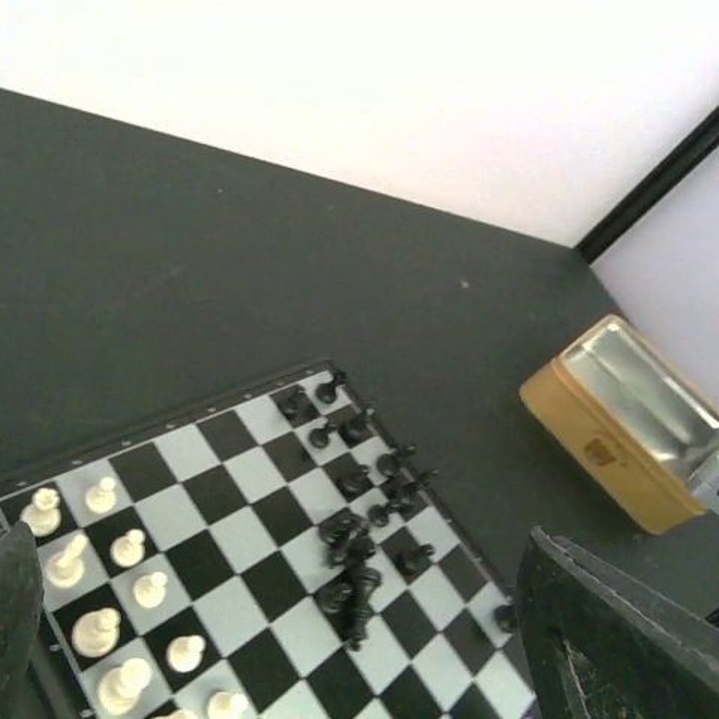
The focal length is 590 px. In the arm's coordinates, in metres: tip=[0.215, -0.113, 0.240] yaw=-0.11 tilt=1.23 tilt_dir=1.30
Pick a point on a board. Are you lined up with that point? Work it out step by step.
Board: at (226, 487)
Spot straight below the gripper: below the image
Gap right in the image ≈ 0.061 m
Gap up in the image ≈ 0.148 m
Image right, in the arm's axes = (cos(yaw), sin(yaw)) = (cos(-0.11), sin(-0.11)) = (0.994, -0.110)
Image up, in the arm's axes = (-sin(yaw), cos(yaw)) = (0.110, 0.994)
Move = gap right * image right + gap up * image up = 0.061 * (0.994, -0.110) + 0.148 * (0.110, 0.994) = (0.077, 0.140) m
Goal = tip + move = (0.215, -0.113) + (0.077, 0.140) = (0.292, 0.027) m
Length of the move = sqrt(0.077^2 + 0.140^2) = 0.160 m
Lined up (within 0.02 m)? 0.160 >= 0.02, so no
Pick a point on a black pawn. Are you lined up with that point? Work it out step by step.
Black pawn: at (327, 393)
Spot straight below the gripper: below the image
Gap right in the image ≈ 0.130 m
Gap up in the image ≈ 0.241 m
Image right, in the arm's axes = (cos(yaw), sin(yaw)) = (cos(-0.11), sin(-0.11)) = (0.994, -0.110)
Image up, in the arm's axes = (-sin(yaw), cos(yaw)) = (0.110, 0.994)
Move = gap right * image right + gap up * image up = 0.130 * (0.994, -0.110) + 0.241 * (0.110, 0.994) = (0.156, 0.225) m
Goal = tip + move = (0.215, -0.113) + (0.156, 0.225) = (0.371, 0.112) m
Length of the move = sqrt(0.156^2 + 0.225^2) = 0.274 m
Lined up (within 0.02 m)? 0.274 >= 0.02, so no
